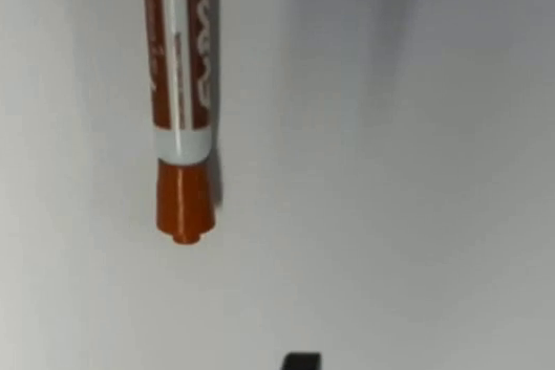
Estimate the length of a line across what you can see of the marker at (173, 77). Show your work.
True span ≈ 1.7 cm
Edge pixels: (151, 79), (211, 76)
Apparent span = √((211 - 151)² + (79 - 76)²) = 60 px
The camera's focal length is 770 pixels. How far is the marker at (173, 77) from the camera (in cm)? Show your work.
Distance = focal length · true span / apparent span = 770 · 1.7 / 60 = 21.8 cm
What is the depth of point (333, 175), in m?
0.26
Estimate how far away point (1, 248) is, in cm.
24.5
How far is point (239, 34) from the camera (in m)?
0.23
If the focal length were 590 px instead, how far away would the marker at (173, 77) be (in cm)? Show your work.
Distance = focal length · true span / apparent span = 590 · 1.7 / 60 = 16.7 cm
